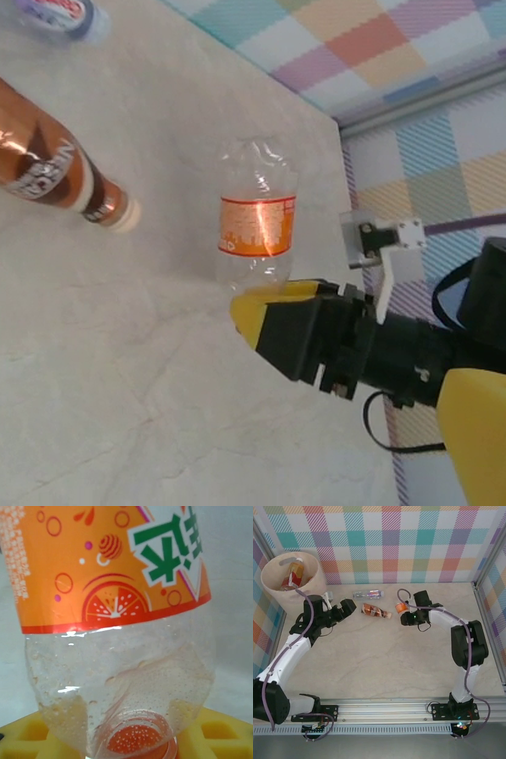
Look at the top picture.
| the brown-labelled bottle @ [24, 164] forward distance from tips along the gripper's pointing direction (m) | 0.193 |
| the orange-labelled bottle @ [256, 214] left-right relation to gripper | right |
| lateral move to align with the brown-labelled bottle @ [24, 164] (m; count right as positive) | -0.098 |
